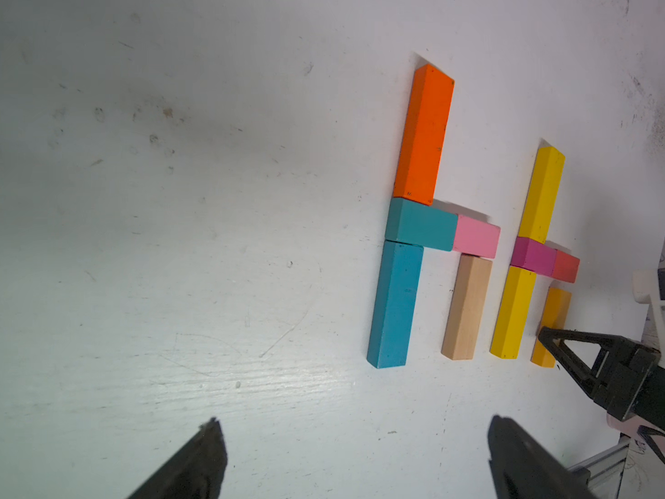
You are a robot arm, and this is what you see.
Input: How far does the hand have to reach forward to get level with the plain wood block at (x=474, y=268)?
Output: about 7.0 inches
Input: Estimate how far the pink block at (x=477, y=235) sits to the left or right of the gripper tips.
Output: 4.0 inches to the right
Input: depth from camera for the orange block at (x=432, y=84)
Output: about 8.6 inches
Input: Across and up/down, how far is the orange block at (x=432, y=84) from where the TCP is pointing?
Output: 2.0 inches to the right; 3.7 inches up
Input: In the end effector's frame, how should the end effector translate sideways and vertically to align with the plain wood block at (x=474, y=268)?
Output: 3.9 inches to the right; 1.6 inches down
